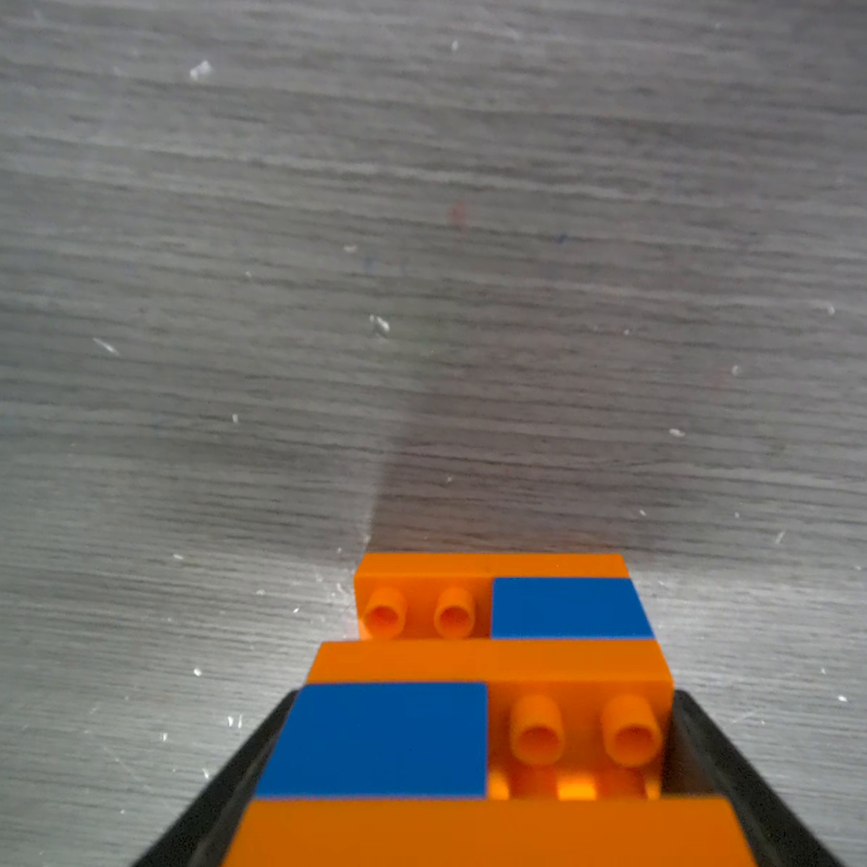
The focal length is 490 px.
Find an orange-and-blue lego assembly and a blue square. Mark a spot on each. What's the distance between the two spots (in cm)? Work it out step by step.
Orange-and-blue lego assembly: pixel (524, 727), depth ≈ 7.5 cm
Blue square: pixel (370, 738), depth ≈ 6.9 cm
Gap in the image plane ≈ 2.2 cm
Depth gap = 7.5 − 6.9 = 0.6 cm
Total distance = √(gap in the image plane² + depth gap²) = √(2.2² + 0.6²) = 2.3 cm
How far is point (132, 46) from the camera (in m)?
0.090
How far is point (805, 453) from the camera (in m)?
0.108
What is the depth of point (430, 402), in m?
0.108
